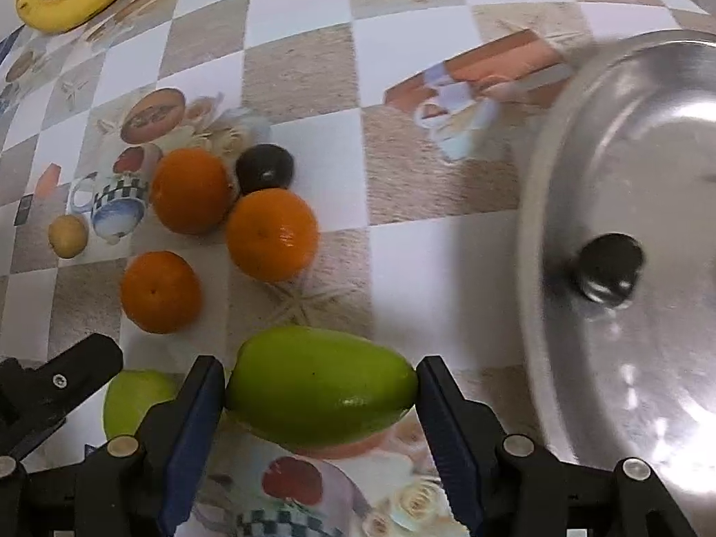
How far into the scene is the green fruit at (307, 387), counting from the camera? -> around 105 millimeters
